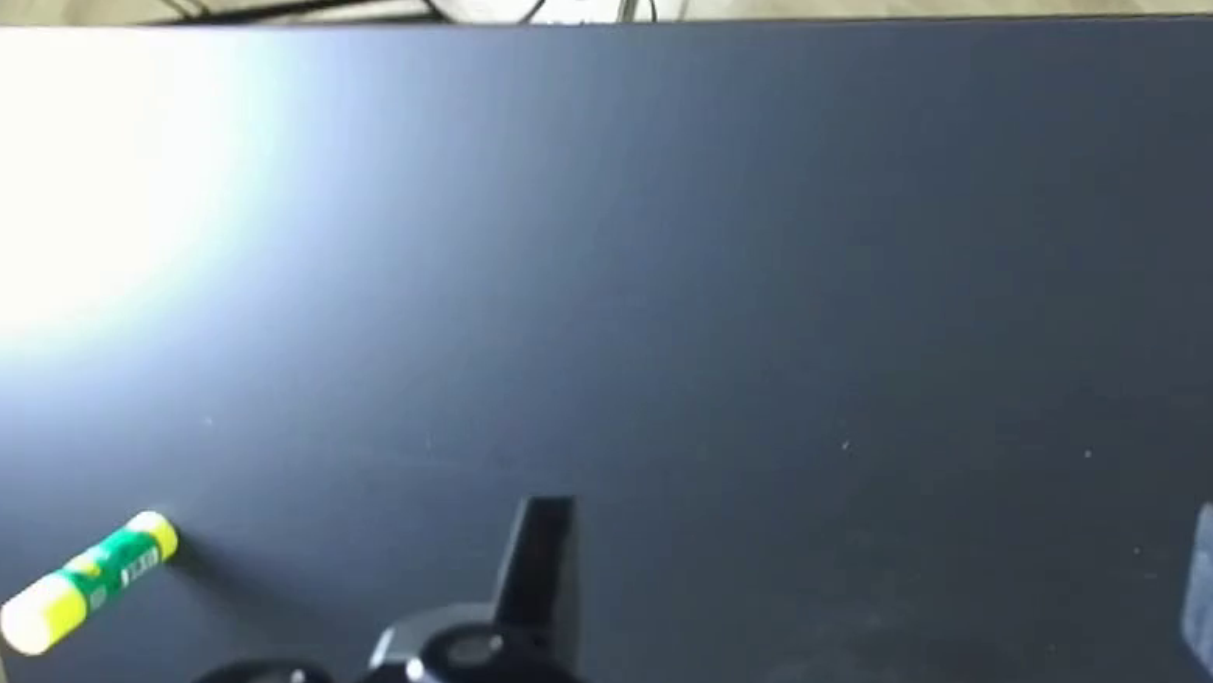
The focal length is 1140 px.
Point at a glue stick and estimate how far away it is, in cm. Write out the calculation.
Position in the image: (90, 581)
Endpoints: (7, 642), (167, 521)
Size in the image = √((167 − 7)² + (642 − 521)²) = 201 px
Physical size ≈ 11.5 cm
Depth = focal length × physical size ÷ size in the image = 1140 × 11.5 ÷ 201 = 65.2 cm
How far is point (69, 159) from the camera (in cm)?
63.8
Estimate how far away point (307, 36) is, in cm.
58.2
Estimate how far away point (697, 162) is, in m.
0.561
